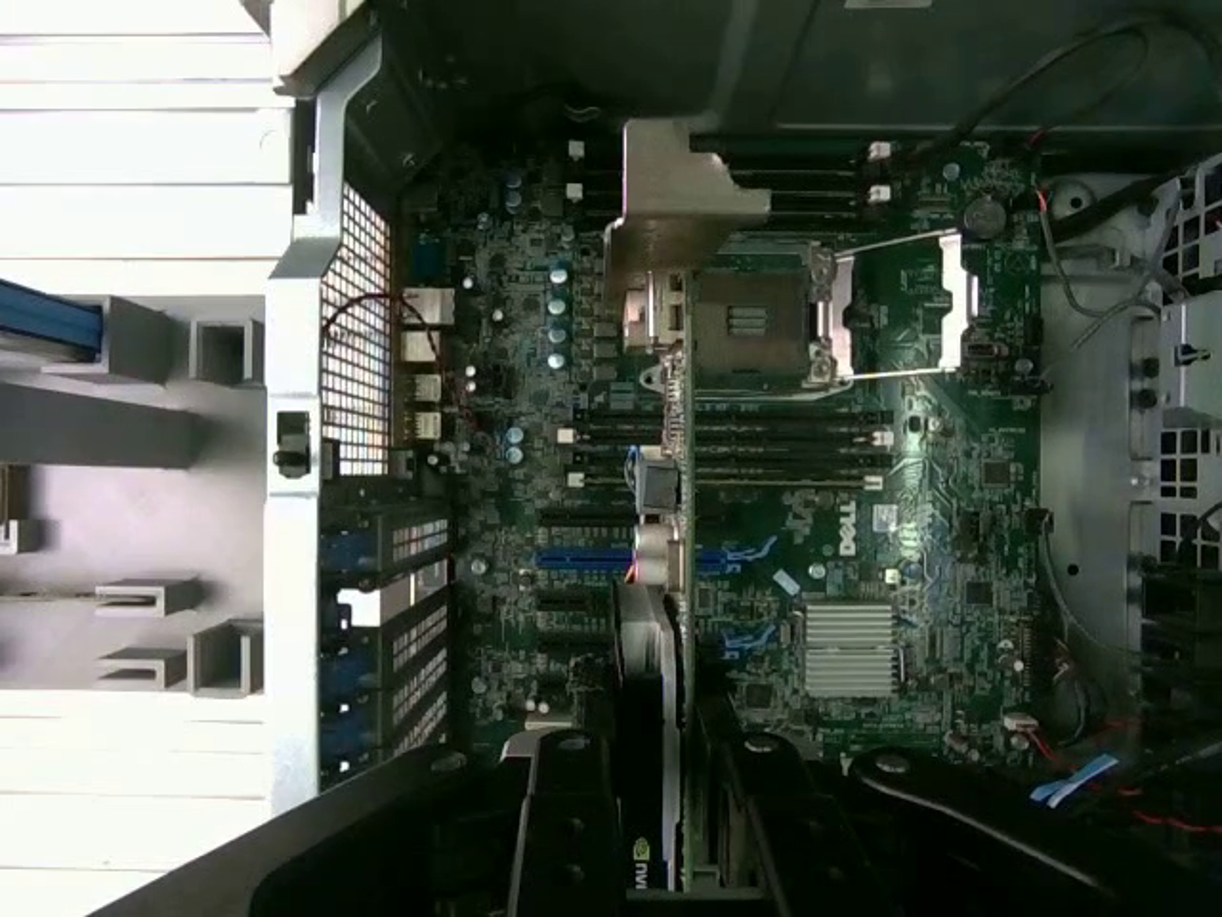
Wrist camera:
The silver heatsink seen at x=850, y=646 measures 4.4 cm across.
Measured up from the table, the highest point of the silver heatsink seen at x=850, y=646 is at 1.9 cm.
